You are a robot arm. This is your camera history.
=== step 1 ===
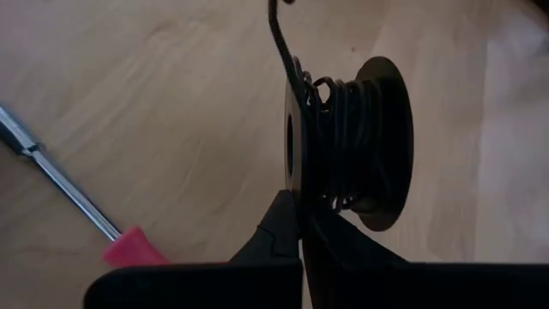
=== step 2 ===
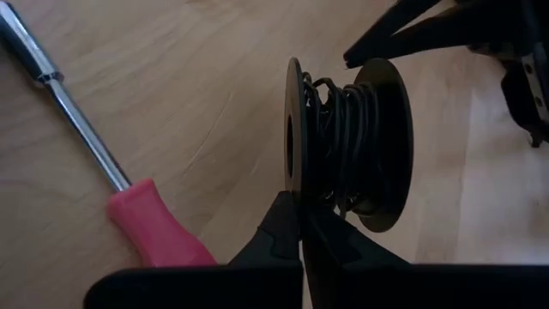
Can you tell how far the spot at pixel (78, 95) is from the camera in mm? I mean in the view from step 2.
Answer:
113 millimeters
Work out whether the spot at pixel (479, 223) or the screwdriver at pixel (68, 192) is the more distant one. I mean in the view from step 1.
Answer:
The spot at pixel (479, 223)
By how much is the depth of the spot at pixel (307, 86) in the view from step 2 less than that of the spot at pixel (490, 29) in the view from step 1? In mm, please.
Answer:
240 millimeters
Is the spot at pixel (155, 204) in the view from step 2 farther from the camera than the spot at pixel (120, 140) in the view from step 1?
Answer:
No
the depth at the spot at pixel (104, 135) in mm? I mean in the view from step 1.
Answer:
132 millimeters
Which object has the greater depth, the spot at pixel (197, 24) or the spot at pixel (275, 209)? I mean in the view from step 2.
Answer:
The spot at pixel (197, 24)
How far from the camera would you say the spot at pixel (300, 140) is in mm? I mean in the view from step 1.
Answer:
95 millimeters
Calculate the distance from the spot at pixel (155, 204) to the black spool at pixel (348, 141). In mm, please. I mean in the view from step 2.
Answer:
74 millimeters
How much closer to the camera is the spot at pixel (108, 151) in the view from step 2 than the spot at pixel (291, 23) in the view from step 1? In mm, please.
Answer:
97 millimeters
